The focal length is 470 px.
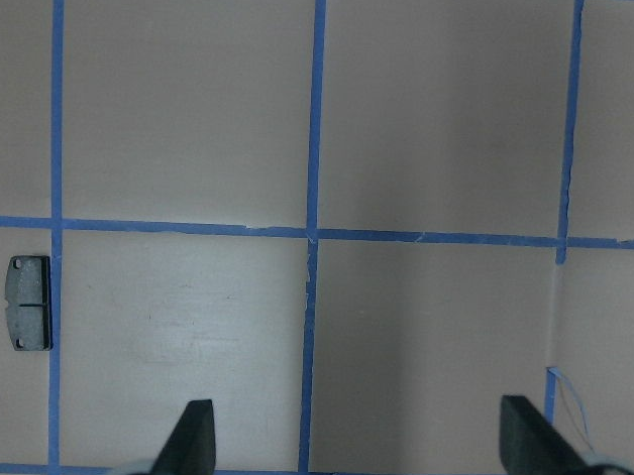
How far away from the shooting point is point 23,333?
0.433 meters

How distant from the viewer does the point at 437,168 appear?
0.446 m

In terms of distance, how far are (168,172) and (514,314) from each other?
358mm

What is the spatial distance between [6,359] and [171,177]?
0.233 m

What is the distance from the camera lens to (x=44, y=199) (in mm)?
436

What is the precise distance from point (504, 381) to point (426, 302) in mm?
111

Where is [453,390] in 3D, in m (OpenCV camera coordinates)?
(0.134, 0.150, 0.457)

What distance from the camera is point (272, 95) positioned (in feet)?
1.435

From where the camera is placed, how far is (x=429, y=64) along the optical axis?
0.440 m

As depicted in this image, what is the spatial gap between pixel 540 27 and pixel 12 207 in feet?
1.715

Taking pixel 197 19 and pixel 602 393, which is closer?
pixel 197 19

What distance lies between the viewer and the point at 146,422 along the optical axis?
1.473 feet

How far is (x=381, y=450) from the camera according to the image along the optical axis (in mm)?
457

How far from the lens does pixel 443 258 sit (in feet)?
1.477

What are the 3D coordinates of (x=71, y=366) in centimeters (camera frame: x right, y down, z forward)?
(-23.4, 12.3, 44.4)

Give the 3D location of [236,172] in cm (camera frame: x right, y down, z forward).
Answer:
(-7.5, -6.1, 44.0)

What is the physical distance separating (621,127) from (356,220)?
270mm

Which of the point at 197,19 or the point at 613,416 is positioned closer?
the point at 197,19

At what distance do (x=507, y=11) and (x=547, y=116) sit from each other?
106mm

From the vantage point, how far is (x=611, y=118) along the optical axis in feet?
1.470
